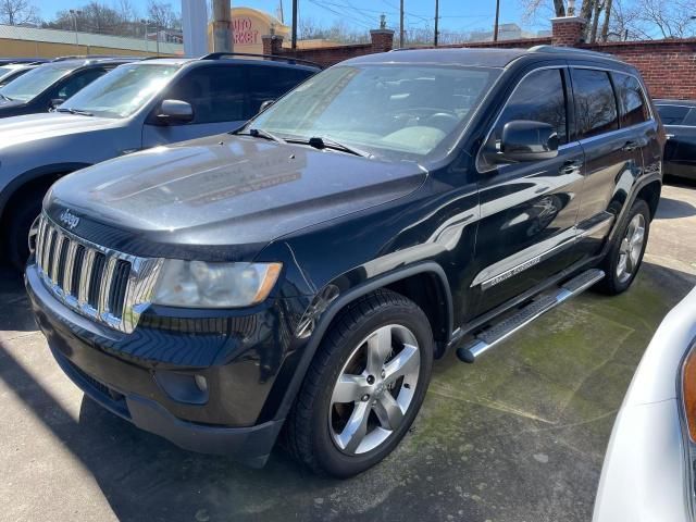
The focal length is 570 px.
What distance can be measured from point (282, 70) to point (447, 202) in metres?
4.15

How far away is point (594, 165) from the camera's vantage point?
3742 mm

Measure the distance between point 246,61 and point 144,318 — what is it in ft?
14.7

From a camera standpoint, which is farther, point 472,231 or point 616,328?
point 616,328

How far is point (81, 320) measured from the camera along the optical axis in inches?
86.1

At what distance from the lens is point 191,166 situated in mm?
2678

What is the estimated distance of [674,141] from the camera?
9.30m

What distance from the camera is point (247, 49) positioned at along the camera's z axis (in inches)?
1358

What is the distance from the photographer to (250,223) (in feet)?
6.72

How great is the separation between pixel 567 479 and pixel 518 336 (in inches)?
56.5

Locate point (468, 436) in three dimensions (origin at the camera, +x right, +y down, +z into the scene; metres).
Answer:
(0.60, 0.87, 2.82)

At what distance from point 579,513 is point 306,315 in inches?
57.4

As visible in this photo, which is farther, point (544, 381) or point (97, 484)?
point (544, 381)

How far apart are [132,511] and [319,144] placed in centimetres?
189

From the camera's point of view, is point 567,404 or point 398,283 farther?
point 567,404

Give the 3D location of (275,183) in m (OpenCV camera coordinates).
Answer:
(-0.31, -0.33, 2.39)

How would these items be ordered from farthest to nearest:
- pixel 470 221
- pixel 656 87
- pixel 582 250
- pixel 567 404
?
1. pixel 656 87
2. pixel 582 250
3. pixel 567 404
4. pixel 470 221

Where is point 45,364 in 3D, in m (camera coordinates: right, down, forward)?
(-1.79, 0.61, 3.35)

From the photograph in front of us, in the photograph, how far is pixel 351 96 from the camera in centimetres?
335

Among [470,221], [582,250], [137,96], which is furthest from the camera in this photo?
[137,96]

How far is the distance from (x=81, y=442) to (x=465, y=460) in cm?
181

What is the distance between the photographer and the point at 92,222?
2.21 metres

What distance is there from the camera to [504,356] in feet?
11.9
